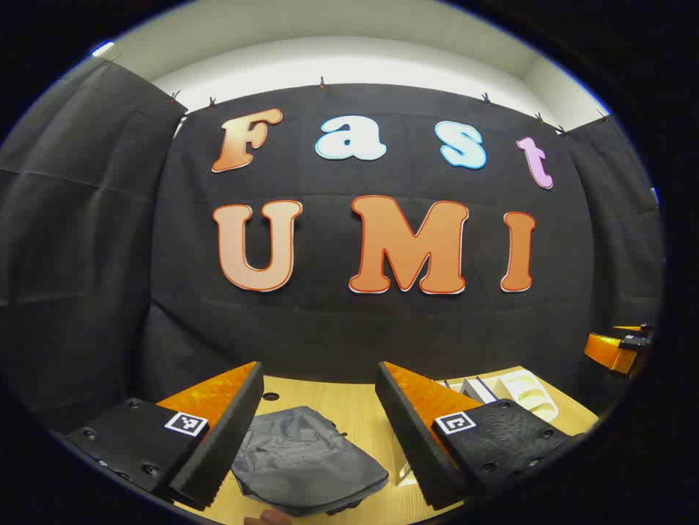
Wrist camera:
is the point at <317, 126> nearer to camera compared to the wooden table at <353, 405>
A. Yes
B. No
B.
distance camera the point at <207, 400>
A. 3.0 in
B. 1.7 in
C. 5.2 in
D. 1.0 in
A.
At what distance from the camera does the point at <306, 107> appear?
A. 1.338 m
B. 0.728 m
B.
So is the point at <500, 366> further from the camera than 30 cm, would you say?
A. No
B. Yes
B.
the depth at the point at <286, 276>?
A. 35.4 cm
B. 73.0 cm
B.
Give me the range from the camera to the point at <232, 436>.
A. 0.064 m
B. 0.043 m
A.
